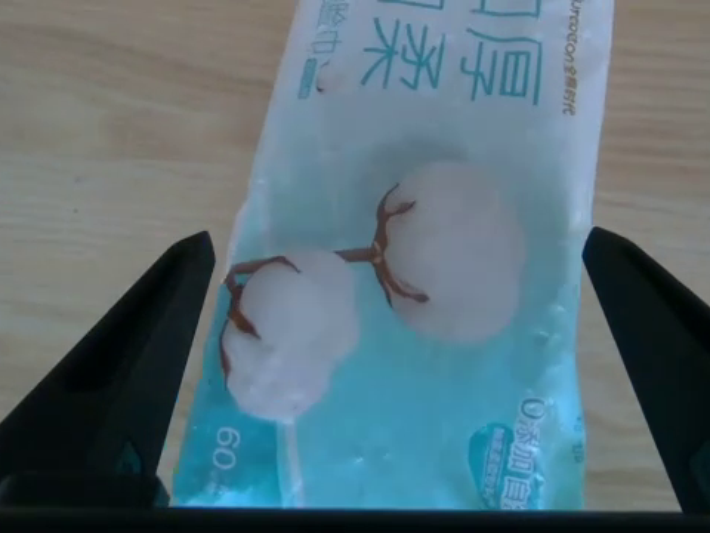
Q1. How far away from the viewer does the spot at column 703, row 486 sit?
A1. 80 mm

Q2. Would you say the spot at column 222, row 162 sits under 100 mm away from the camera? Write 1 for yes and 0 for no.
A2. 0

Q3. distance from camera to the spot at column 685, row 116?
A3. 162 mm

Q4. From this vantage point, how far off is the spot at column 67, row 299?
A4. 171 mm

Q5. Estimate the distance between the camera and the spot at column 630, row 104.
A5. 164 mm

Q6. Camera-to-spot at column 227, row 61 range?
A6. 184 mm

